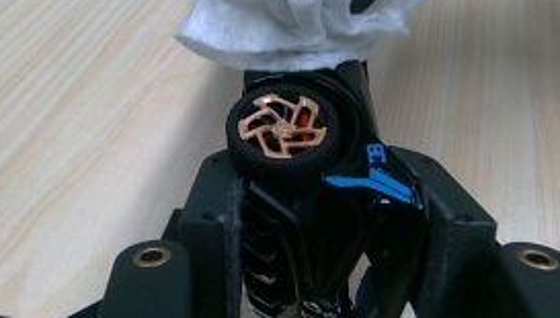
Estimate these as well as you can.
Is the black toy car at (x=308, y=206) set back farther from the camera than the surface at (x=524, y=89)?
nope

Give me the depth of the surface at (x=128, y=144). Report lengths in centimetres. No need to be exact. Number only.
17

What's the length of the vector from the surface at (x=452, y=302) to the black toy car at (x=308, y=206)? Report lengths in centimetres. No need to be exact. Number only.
3

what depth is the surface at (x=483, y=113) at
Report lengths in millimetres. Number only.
176

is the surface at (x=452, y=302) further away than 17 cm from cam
nope

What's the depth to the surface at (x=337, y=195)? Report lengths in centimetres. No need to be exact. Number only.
8

